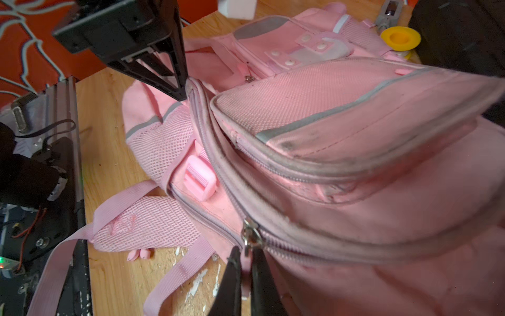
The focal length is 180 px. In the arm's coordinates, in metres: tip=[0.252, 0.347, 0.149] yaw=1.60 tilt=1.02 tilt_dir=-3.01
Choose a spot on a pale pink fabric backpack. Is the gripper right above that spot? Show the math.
Pale pink fabric backpack: at (302, 103)
Going straight down, the gripper lands at: (264, 260)
Gap right in the image ≈ 0.046 m
Gap up in the image ≈ 0.094 m
Image right, in the arm's axes = (cos(yaw), sin(yaw)) = (cos(1.60), sin(1.60)) = (-0.029, 1.000)
Image up, in the arm's axes = (-sin(yaw), cos(yaw)) = (-1.000, -0.029)
Move = gap right × image right + gap up × image up = 0.046 × (-0.029, 1.000) + 0.094 × (-1.000, -0.029) = (-0.095, 0.043) m
Target = tip + move = (0.252, 0.347) + (-0.095, 0.043) = (0.157, 0.390) m
Length of the move = √((-0.095)² + 0.043²) = 0.104 m
Lined up (within 0.02 m)? 0.104 ≥ 0.02, so no
